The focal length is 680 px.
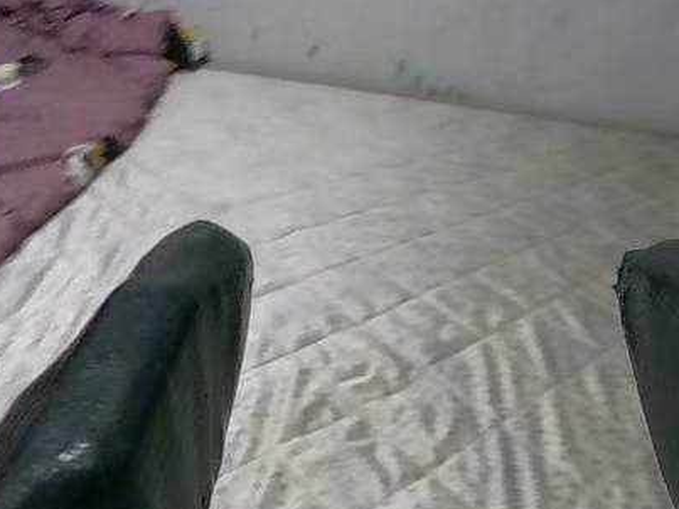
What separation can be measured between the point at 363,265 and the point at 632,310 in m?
0.760

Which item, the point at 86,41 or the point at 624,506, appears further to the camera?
the point at 86,41

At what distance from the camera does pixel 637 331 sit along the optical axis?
0.318ft

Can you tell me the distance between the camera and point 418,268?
0.866 m

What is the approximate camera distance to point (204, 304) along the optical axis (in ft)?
0.255

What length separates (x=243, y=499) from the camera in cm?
55.2

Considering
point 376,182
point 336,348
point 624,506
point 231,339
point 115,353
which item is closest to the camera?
point 115,353

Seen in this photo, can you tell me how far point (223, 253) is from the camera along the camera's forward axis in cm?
9.0

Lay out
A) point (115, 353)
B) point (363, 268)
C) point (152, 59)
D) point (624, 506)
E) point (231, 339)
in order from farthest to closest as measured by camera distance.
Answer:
point (152, 59) → point (363, 268) → point (624, 506) → point (231, 339) → point (115, 353)

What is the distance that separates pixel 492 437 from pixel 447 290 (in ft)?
0.768

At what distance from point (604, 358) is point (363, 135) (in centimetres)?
63.1

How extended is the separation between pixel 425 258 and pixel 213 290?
81.7 centimetres

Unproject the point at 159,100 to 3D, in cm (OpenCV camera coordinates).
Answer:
(-32.1, -27.7, 124.9)

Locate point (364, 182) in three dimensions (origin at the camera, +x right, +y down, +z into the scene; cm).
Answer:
(4.1, -11.0, 105.9)

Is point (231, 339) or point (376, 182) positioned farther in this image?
point (376, 182)

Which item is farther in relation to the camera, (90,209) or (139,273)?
(90,209)

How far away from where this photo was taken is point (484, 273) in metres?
0.877

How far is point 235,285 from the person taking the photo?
9.1cm

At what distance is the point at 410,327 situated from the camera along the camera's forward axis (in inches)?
30.00

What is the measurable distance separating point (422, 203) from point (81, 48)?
73.0 centimetres

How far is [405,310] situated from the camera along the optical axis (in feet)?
2.588

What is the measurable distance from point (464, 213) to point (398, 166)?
169mm

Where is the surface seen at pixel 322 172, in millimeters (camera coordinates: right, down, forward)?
(-24, -128, 1076)
